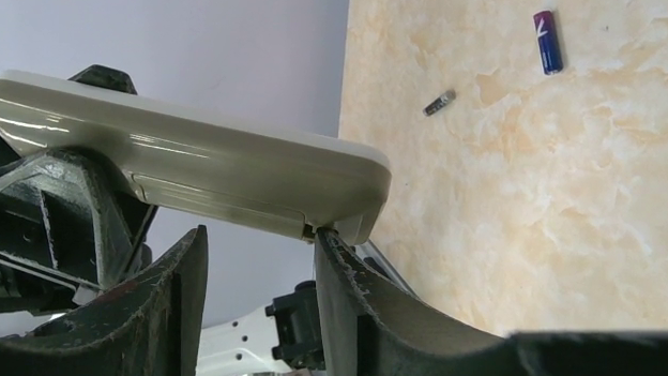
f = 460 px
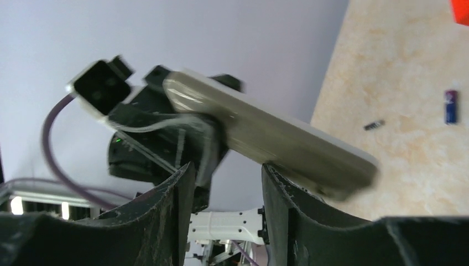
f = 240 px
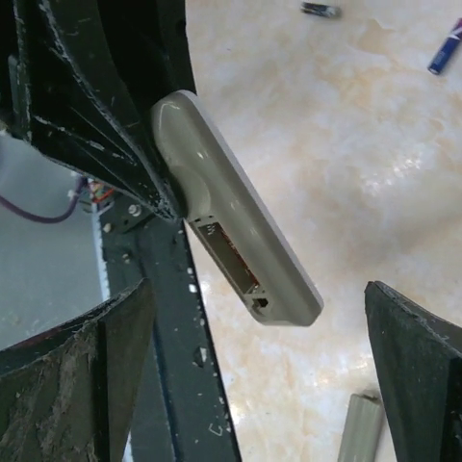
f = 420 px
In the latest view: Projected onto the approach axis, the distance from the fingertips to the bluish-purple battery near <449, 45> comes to 231 mm.
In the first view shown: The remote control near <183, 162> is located 34 mm from the end effector's fingertips.
